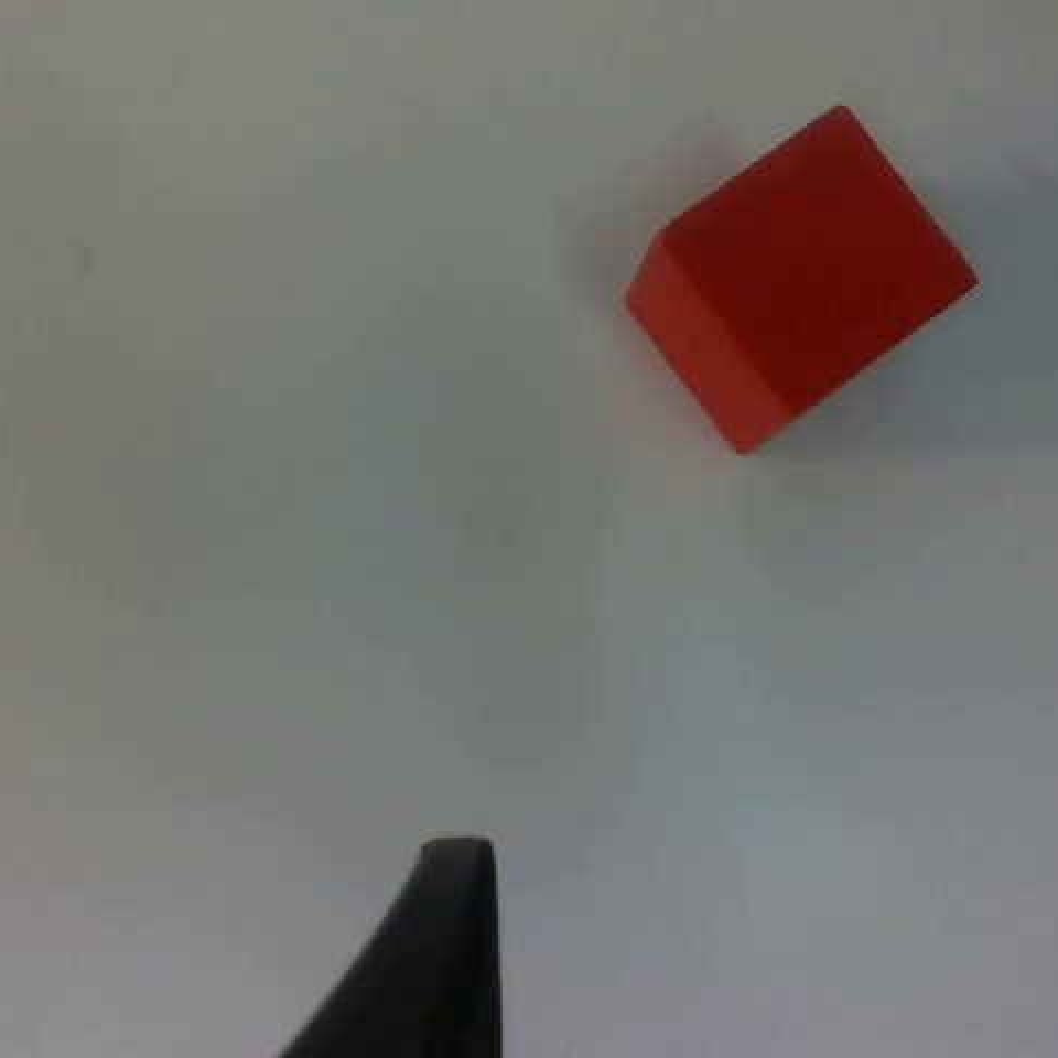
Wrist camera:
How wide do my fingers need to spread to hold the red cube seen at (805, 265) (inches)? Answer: 2.5
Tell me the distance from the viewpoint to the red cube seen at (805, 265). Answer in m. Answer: 0.282
